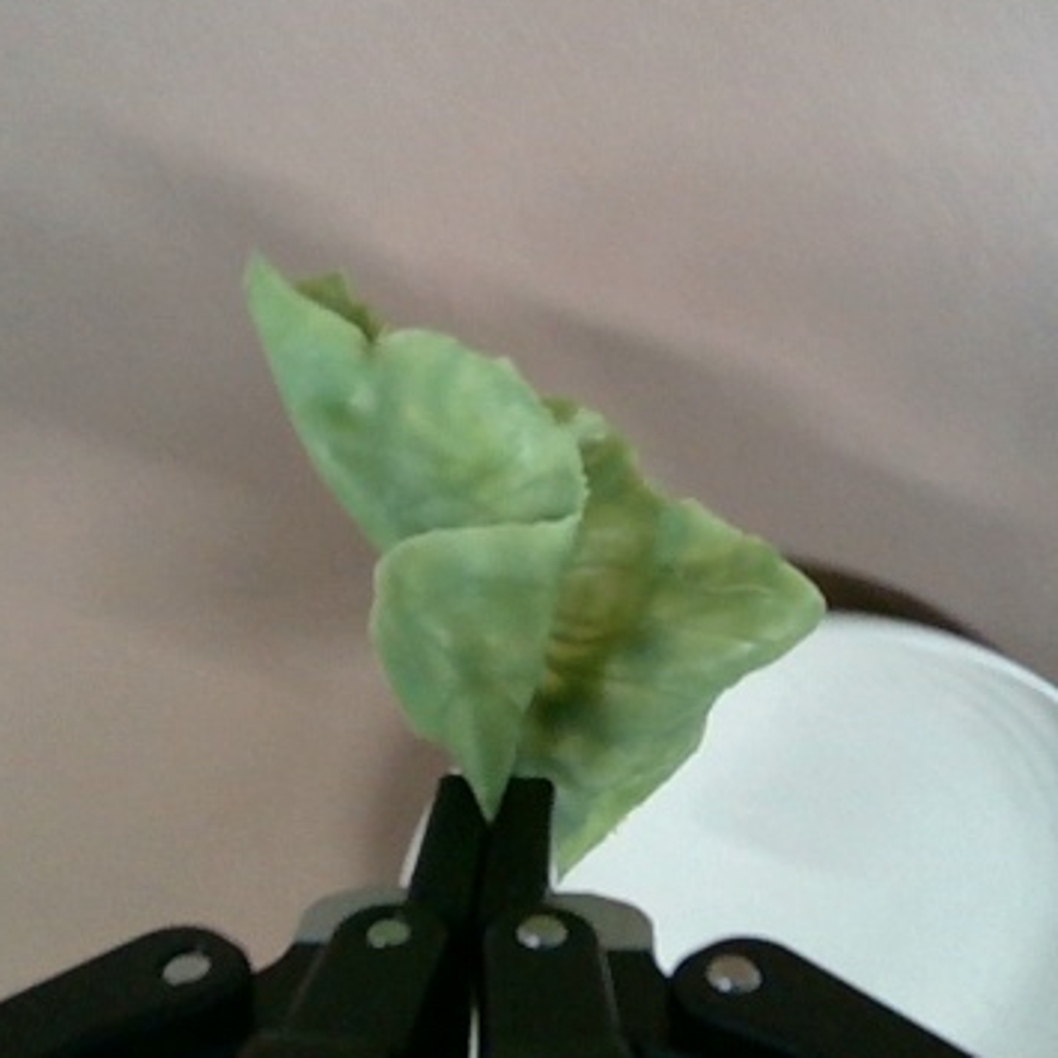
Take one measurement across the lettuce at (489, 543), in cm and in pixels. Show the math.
Physical span: about 8.4 cm
Edges: (253, 318), (697, 742)
Apparent span = sqrt((697 - 253)^2 + (742 - 318)^2) = 614 px
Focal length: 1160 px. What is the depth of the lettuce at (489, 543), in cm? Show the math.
Depth = focal length * physical span / apparent span = 1160 * 8.4 / 614 = 15.9 cm
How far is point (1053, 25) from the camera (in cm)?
23.7
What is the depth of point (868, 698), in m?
0.28
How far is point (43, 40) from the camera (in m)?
0.24
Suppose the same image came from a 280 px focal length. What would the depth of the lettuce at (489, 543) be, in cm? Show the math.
Depth = focal length * physical span / apparent span = 280 * 8.4 / 614 = 3.8 cm
